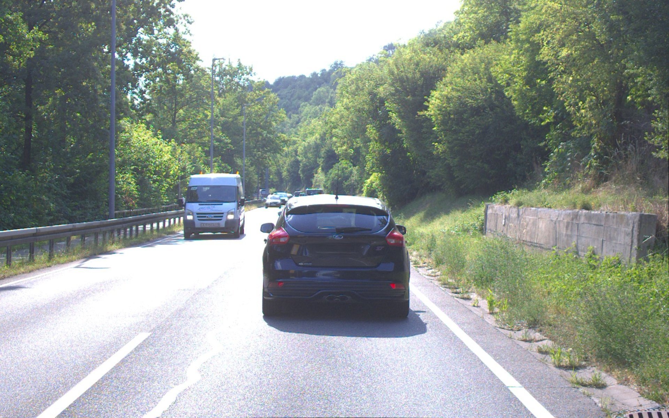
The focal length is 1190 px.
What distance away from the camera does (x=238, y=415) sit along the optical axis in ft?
26.6

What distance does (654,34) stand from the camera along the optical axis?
18.9 meters

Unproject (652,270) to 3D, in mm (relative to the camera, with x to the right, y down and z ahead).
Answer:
(4182, 853, 15599)

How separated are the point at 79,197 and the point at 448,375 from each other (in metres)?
39.8

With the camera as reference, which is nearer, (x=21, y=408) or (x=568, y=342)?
(x=21, y=408)

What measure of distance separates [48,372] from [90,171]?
40894 millimetres

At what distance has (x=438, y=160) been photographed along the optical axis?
2123 inches

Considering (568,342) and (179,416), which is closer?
(179,416)

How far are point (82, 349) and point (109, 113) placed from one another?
3568 centimetres

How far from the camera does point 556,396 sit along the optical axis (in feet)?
29.1

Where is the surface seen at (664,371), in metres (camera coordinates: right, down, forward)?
(2.58, 1.28, 9.27)

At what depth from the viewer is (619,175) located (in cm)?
2688

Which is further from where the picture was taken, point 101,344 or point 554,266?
point 554,266

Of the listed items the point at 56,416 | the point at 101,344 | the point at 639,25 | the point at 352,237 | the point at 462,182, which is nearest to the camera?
the point at 56,416

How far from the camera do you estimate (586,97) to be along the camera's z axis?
28402 millimetres

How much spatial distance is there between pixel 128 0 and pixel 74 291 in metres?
22.7

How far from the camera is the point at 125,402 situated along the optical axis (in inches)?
335

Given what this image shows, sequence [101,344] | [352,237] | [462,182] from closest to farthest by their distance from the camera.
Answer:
[101,344] → [352,237] → [462,182]

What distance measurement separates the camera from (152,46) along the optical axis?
55192mm

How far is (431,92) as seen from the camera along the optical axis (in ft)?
170

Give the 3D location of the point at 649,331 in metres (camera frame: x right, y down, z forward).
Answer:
(2.74, 1.09, 10.32)

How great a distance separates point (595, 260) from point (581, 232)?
170 cm

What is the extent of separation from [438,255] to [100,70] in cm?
1923
